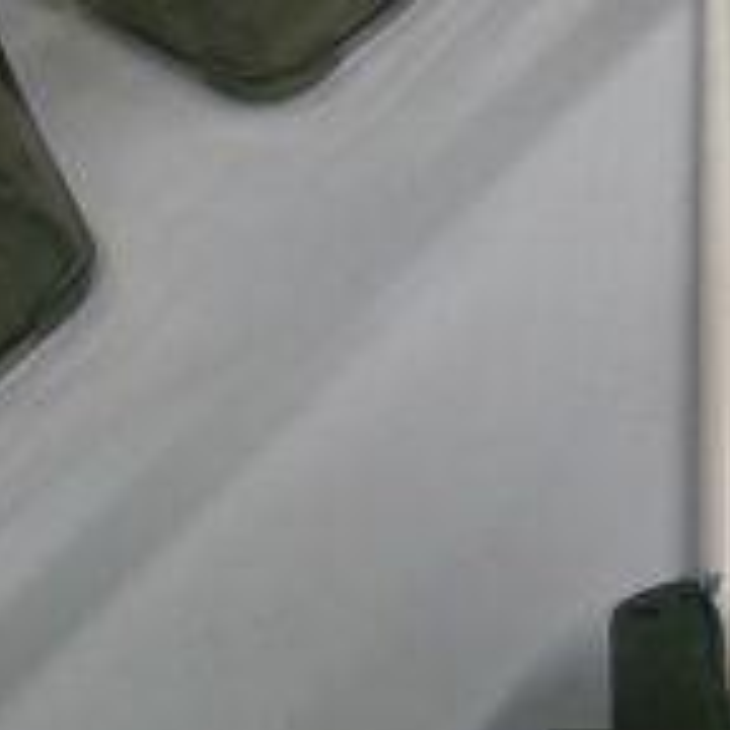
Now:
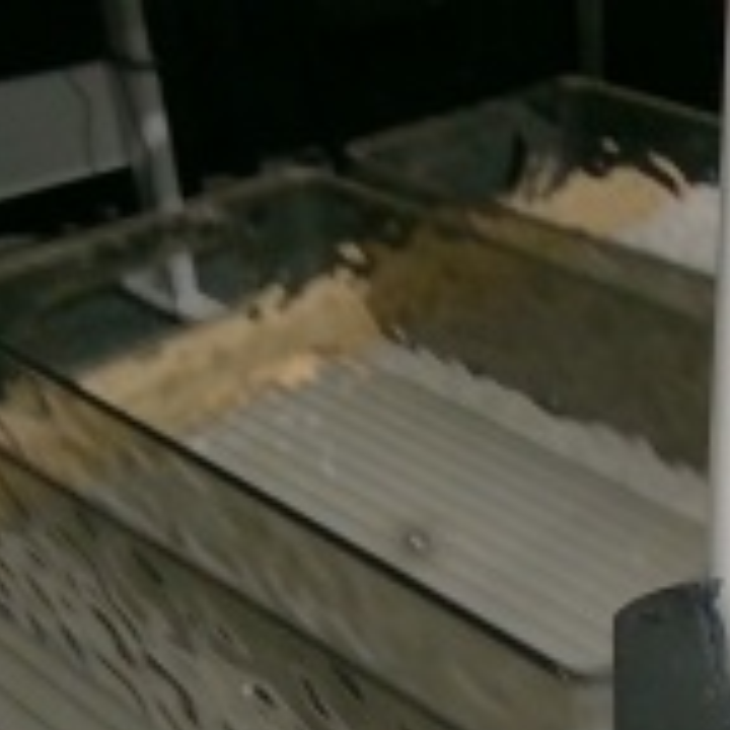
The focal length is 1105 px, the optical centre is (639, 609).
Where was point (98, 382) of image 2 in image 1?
out of view
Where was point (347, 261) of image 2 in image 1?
out of view
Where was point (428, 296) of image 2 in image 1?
out of view
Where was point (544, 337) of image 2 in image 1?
out of view
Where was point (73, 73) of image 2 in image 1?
out of view
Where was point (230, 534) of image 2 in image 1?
out of view
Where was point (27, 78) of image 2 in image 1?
out of view
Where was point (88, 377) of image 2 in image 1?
out of view
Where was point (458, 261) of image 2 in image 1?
out of view
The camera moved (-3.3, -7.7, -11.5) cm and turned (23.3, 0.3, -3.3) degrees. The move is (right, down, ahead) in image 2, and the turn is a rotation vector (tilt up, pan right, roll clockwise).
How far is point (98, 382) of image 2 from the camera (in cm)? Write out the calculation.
In image 1: out of view, so can't triangulate
Depth by eye ~ 38.5 cm
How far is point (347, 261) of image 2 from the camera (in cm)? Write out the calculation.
In image 1: out of view, so can't triangulate
Depth by eye ~ 44.2 cm
